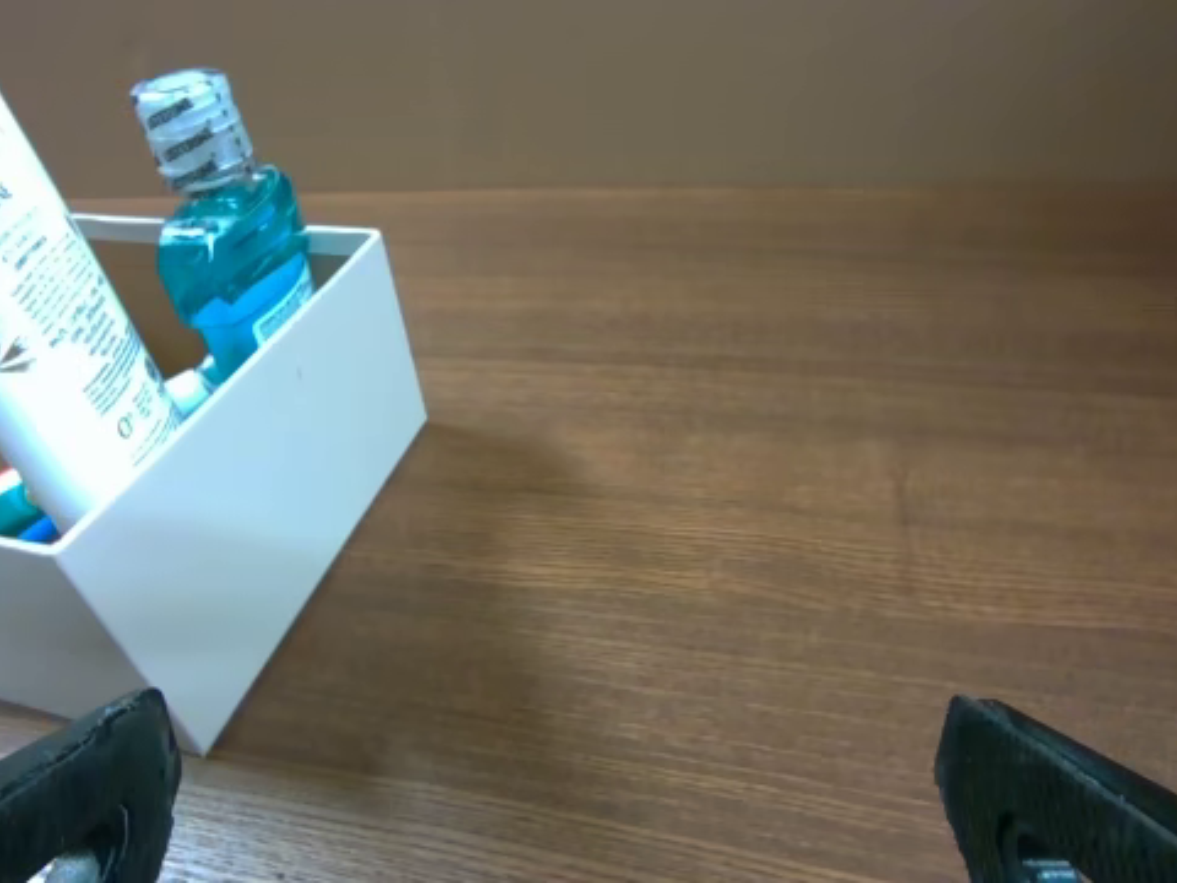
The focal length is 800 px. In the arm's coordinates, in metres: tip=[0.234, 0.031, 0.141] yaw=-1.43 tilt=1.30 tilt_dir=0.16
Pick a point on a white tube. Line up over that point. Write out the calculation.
White tube: at (11, 271)
Where the gripper would land: below the image
Error right in the image ≈ -0.144 m
Error up in the image ≈ 0.126 m
Image right, in the arm's axes = (cos(yaw), sin(yaw)) = (cos(-1.43), sin(-1.43)) = (0.140, -0.990)
Image up, in the arm's axes = (-sin(yaw), cos(yaw)) = (0.990, 0.140)
Move = error right * image right + error up * image up = -0.144 * (0.140, -0.990) + 0.126 * (0.990, 0.140) = (0.105, 0.160) m
Goal = tip + move = (0.234, 0.031) + (0.105, 0.160) = (0.339, 0.191) m
Distance to move = sqrt(0.105^2 + 0.160^2) = 0.191 m
Already lined up (within 0.02 m)? 0.191 >= 0.02, so no
